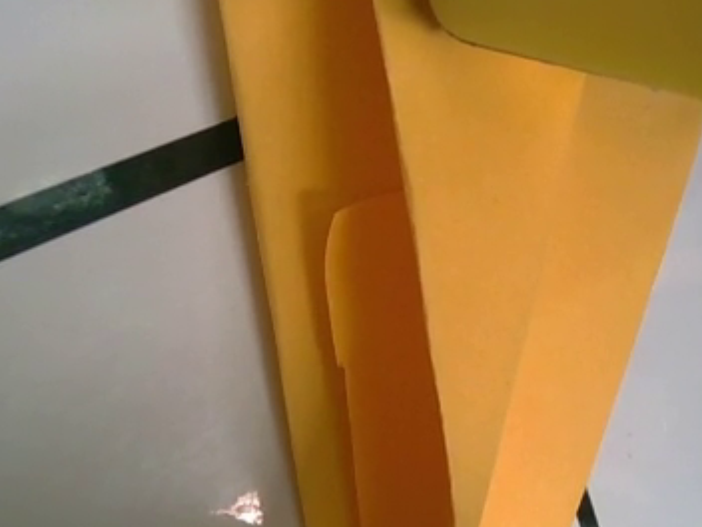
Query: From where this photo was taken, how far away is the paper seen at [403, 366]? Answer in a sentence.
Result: The z-distance from the camera to the paper seen at [403, 366] is 8.4 centimetres.
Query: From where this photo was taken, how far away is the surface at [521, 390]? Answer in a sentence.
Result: The z-distance from the camera to the surface at [521, 390] is 10.2 centimetres.
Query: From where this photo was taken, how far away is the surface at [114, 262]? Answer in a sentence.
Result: The z-distance from the camera to the surface at [114, 262] is 7.3 centimetres.
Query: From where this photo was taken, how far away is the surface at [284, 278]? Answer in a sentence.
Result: The z-distance from the camera to the surface at [284, 278] is 8.1 centimetres.
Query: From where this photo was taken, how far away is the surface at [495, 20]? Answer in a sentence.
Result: The z-distance from the camera to the surface at [495, 20] is 6.7 centimetres.
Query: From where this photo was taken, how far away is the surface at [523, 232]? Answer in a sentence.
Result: The z-distance from the camera to the surface at [523, 232] is 8.9 centimetres.
